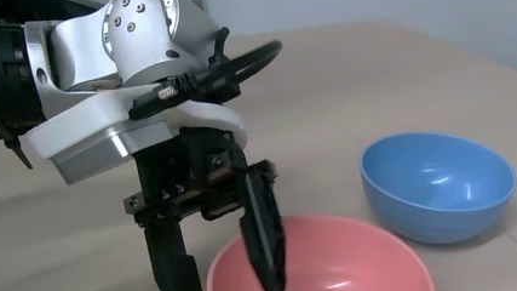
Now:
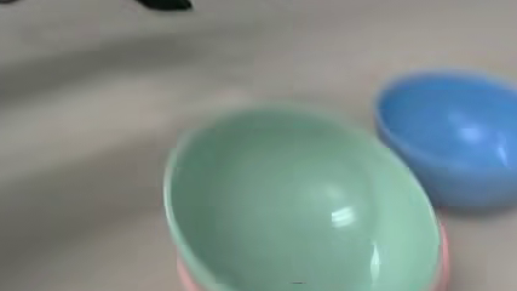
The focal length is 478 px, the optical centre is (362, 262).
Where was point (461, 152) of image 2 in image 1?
[434, 196]
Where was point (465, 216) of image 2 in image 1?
[442, 250]
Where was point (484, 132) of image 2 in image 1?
[452, 178]
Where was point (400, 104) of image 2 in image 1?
[376, 160]
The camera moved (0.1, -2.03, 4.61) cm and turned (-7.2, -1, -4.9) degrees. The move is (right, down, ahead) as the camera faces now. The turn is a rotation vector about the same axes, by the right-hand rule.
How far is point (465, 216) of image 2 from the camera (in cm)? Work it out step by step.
Same point in image 1: (442, 250)
Lens distortion: small
Without the rotation = (442, 250) rotated by (7.2, 1, 4.9) degrees = (455, 197)
Shift in y = 197 - 216 = -19 px
Pixels from centre = 197 - 262 = -65 px
Depth = (focal length · move down - pixels from centre · move ahead) / shift = (478 · (-2.03) - (-65) · 4.61) / (-19) = (-970.34 - (-299.65)) / (-19) = -670.69 / (-19) = 35.3 cm
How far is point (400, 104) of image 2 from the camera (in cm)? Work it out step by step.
Same point in image 1: (376, 160)
Lens distortion: small
Without the rotation = (376, 160) rotated by (7.2, 1, 4.9) degrees = (397, 97)
Shift in y = 97 - 104 = -7 px, too small to triangulate
Estimated depth ≈ 35.3 cm
